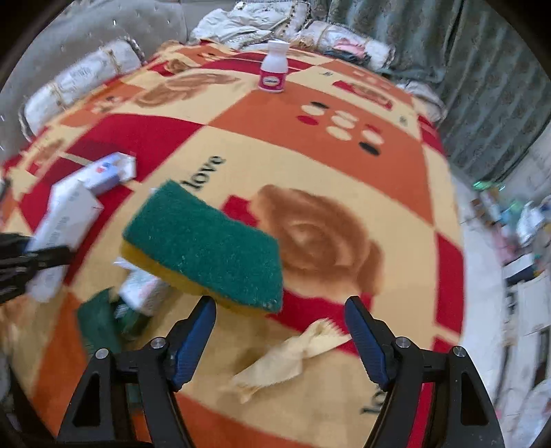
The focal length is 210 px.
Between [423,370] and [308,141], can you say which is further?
[308,141]

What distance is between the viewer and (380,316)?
0.161 meters

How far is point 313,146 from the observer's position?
0.818 ft

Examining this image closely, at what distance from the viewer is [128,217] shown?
0.169 metres

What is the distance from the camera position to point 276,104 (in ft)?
0.965

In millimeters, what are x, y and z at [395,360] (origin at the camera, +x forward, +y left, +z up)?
(65, -46, -45)

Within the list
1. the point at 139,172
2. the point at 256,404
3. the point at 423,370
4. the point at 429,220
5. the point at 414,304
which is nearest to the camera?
the point at 423,370

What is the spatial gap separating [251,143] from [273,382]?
24.4 centimetres

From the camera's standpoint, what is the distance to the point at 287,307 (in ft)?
0.513

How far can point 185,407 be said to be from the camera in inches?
4.27

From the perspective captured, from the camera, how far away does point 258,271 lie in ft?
0.429

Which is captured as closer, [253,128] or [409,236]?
[409,236]

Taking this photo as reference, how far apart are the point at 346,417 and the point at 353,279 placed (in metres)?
0.119

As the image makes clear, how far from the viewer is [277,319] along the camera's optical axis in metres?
0.151

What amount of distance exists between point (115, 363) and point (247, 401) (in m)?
0.098

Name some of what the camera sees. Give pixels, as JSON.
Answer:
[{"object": "sponge", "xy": [206, 244]}]

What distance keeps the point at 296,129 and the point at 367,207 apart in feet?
0.480

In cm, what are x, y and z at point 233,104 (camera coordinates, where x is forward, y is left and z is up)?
(27.9, 7.0, 22.3)
